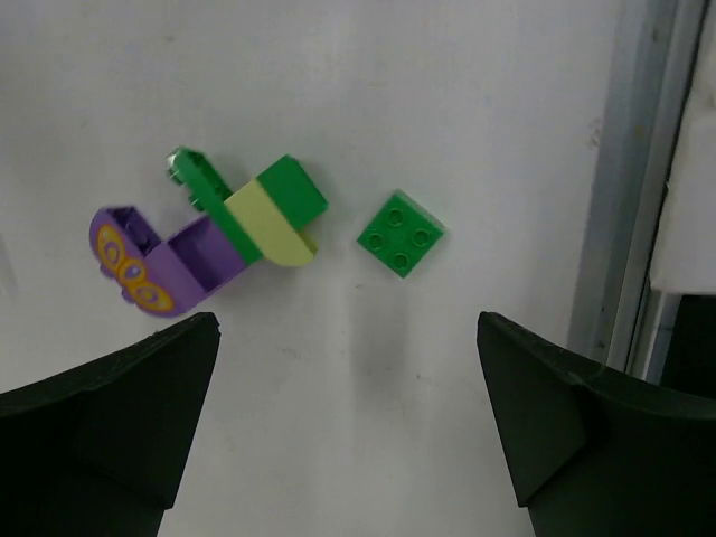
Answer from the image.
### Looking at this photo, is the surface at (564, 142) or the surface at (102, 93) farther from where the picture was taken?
The surface at (102, 93).

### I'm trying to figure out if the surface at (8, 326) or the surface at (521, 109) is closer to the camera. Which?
The surface at (521, 109).

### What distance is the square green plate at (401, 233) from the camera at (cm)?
About 21.6 cm.

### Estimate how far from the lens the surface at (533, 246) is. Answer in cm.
About 22.7 cm.

